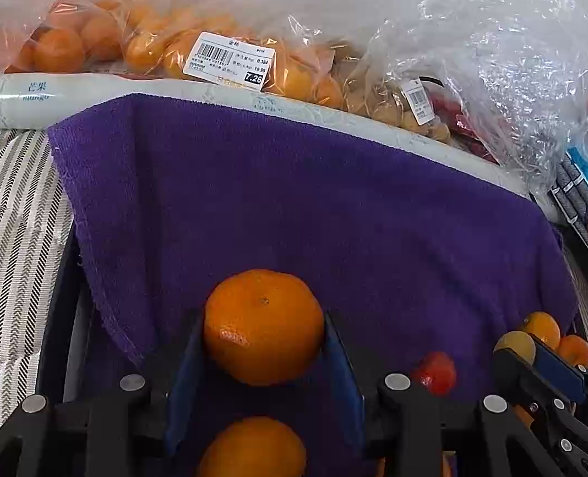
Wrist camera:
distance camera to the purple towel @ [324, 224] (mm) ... 180
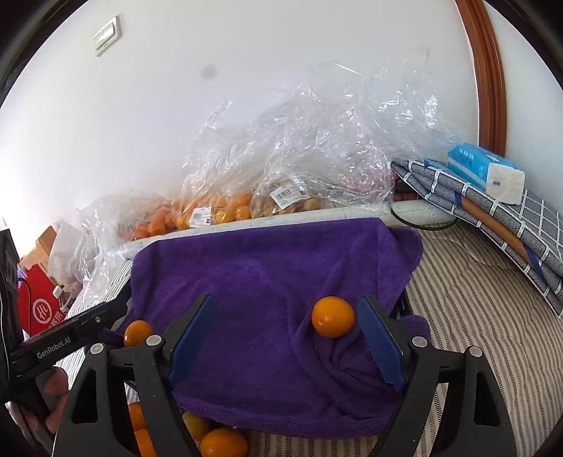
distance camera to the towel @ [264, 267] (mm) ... 247
